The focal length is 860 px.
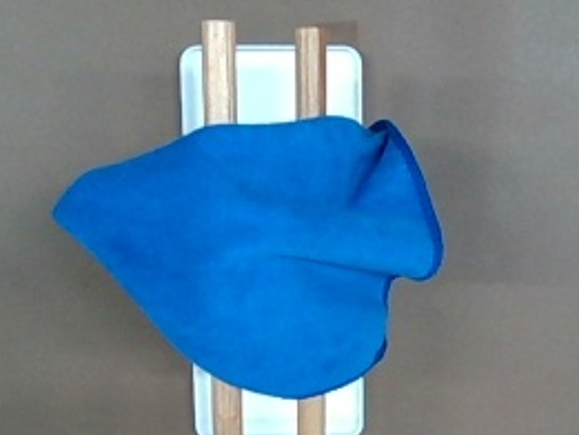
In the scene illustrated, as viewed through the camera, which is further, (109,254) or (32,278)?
(32,278)

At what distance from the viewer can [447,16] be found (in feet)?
1.695

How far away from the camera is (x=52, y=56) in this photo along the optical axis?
20.64 inches

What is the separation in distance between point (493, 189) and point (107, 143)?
0.764ft

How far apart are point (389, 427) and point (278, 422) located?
7.1 cm

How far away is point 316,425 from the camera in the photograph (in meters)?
0.436

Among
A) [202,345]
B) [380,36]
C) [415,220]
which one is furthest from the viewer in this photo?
[380,36]

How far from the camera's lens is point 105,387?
0.539 metres

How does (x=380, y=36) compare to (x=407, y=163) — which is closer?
(x=407, y=163)

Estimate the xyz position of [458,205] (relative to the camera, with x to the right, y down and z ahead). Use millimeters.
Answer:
(103, -7, 525)

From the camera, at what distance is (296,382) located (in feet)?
1.326

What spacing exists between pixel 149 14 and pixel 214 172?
0.181 m

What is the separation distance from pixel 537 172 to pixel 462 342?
11.5cm

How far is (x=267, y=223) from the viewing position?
0.376 metres

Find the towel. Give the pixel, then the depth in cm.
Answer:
(267, 247), 37.7 cm

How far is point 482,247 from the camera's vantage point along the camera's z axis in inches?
20.74

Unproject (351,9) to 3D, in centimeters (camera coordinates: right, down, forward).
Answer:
(3.7, -11.9, 51.8)

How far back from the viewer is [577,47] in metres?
0.516
